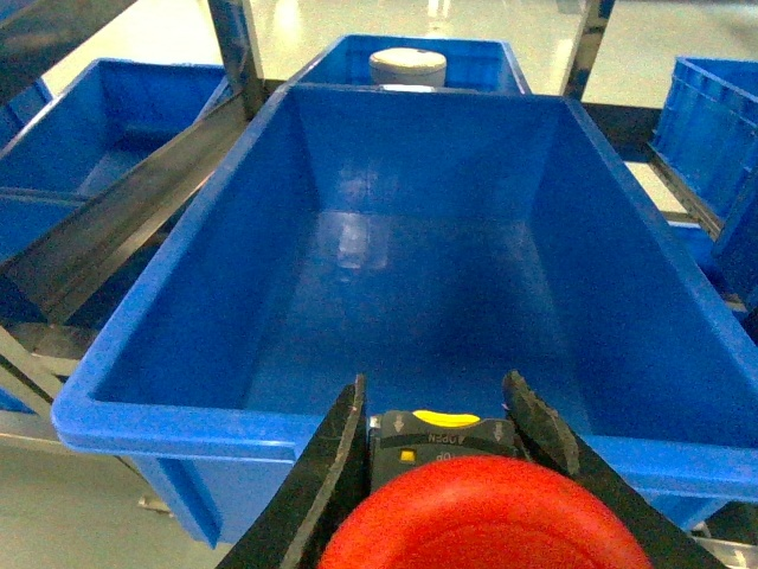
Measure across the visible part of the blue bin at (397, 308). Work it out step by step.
Actual span ≈ 35.7 cm
Edge pixels: (110, 319), (718, 296)
Apparent span = √((718 − 110)² + (319 − 296)²) = 608 px
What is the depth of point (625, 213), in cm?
38.3
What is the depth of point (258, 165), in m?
0.451
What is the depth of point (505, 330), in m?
0.511
